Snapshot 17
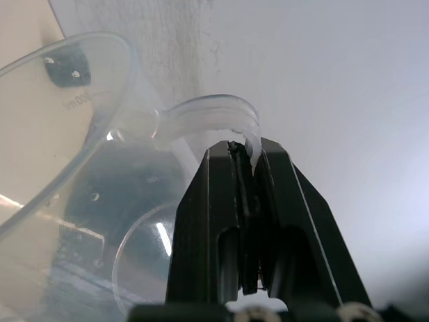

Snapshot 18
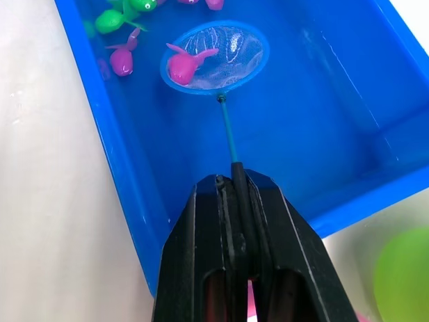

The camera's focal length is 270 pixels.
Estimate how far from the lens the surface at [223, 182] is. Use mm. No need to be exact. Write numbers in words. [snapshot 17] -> sixty-six millimetres
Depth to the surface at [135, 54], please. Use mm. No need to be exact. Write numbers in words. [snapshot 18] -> two hundred nine millimetres
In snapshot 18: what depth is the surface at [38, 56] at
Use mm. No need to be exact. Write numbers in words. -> two hundred twenty-seven millimetres
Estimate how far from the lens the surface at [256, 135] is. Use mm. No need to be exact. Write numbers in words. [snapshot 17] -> seventy-four millimetres
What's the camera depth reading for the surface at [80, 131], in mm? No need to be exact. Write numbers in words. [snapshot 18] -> two hundred twelve millimetres
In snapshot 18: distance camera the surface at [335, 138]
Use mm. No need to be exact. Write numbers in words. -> one hundred ninety-four millimetres
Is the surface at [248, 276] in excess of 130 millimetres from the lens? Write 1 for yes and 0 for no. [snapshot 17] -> 0
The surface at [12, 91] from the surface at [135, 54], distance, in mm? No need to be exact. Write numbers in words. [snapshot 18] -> one hundred seven millimetres
